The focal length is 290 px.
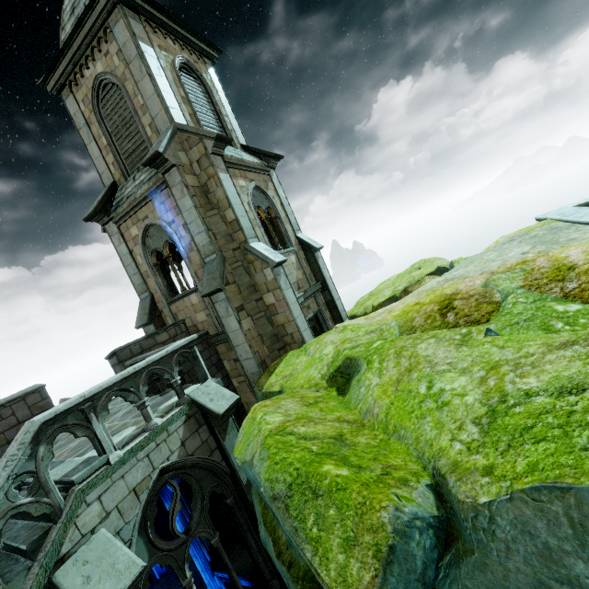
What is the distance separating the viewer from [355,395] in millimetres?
5227

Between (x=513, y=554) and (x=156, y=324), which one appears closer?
(x=513, y=554)

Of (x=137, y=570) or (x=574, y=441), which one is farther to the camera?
(x=137, y=570)

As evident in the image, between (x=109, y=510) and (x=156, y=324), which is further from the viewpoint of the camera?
(x=156, y=324)

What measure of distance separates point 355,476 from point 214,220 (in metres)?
9.54

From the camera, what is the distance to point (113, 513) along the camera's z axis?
16.2ft

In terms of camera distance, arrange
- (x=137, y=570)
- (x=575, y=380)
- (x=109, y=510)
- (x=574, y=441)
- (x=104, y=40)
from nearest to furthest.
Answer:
(x=574, y=441) → (x=575, y=380) → (x=137, y=570) → (x=109, y=510) → (x=104, y=40)

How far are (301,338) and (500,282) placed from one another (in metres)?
6.70

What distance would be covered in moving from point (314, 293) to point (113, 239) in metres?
8.90

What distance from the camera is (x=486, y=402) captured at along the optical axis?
3023mm

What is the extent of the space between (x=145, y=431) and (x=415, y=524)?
532cm

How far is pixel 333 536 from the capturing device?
8.76 ft

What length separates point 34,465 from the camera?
175 inches

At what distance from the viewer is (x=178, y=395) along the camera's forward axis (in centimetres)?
676

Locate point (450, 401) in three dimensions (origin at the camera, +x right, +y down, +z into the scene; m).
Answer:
(1.78, 1.23, 3.37)

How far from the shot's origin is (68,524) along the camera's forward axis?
445 centimetres

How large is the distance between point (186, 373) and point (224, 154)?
8.03 metres

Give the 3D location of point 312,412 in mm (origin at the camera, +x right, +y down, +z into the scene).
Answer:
(306, 2016, 5020)

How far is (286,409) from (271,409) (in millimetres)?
325

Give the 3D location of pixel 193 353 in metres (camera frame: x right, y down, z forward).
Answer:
(-2.53, 1.49, 7.39)

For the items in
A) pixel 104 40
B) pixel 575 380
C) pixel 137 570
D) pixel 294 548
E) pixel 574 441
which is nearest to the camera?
pixel 574 441

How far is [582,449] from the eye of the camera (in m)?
2.13

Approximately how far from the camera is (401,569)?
2.36m
